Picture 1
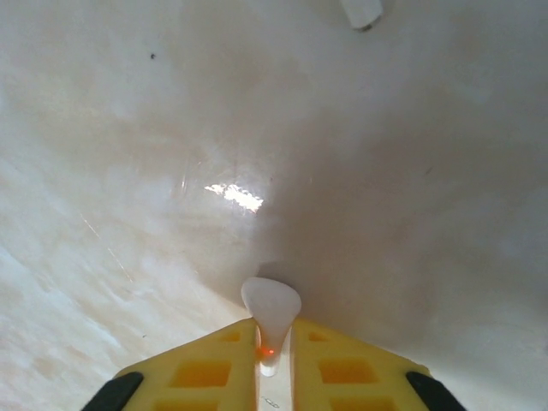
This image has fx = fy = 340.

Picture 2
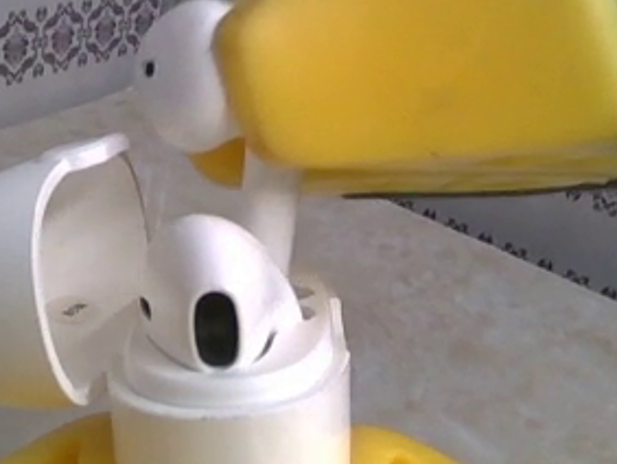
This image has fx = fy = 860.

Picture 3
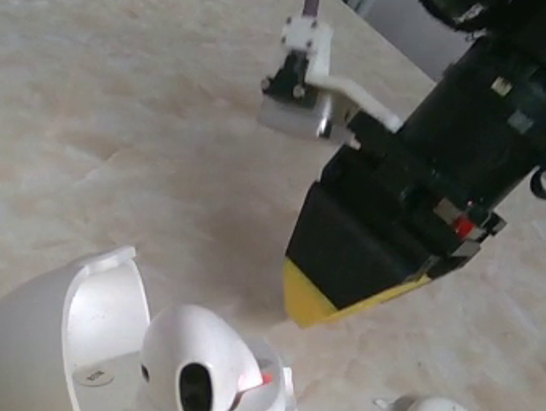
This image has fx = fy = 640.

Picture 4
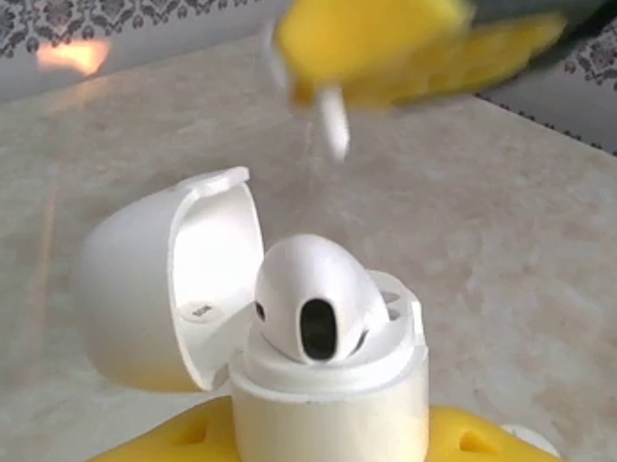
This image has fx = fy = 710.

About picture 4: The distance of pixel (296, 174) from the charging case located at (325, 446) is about 0.54 m.
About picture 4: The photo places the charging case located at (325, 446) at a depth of 0.07 m.
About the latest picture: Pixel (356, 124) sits 0.69 m from the camera.
